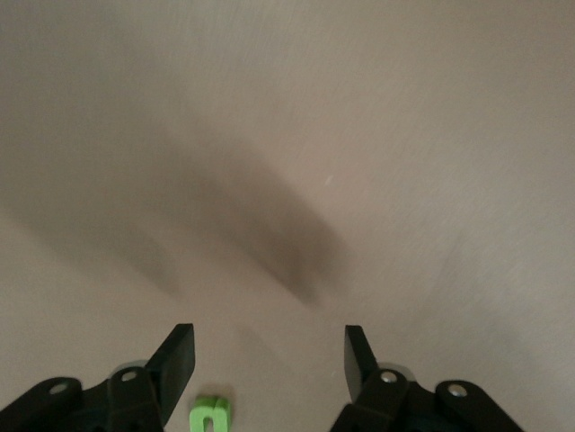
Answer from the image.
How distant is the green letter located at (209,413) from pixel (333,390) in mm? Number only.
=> 75
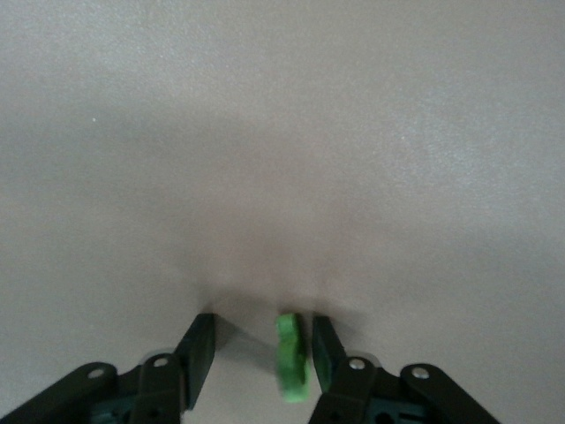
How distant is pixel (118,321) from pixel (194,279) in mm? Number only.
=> 42
